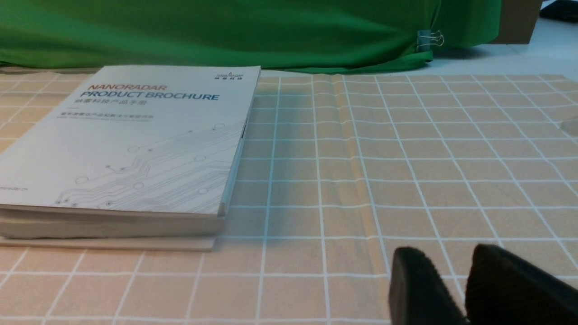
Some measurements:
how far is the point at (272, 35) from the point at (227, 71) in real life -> 11.1 centimeters
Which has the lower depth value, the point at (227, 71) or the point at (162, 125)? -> The point at (162, 125)
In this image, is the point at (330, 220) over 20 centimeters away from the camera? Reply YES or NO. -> YES
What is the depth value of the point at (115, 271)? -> 29.6 centimeters
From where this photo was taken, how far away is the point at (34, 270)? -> 29.9 centimeters
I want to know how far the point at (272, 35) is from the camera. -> 57.8 centimeters
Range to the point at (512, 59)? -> 58.9 centimeters
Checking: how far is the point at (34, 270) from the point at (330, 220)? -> 22.3 centimeters
